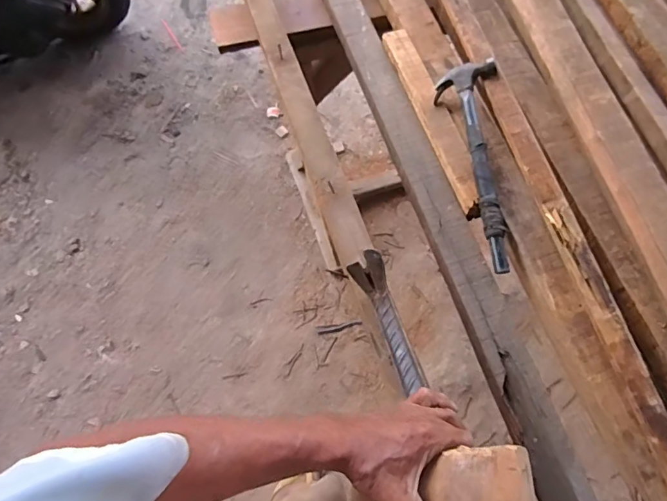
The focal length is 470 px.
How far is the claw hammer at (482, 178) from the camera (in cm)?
71.1
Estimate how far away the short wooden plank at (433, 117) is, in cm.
79.0
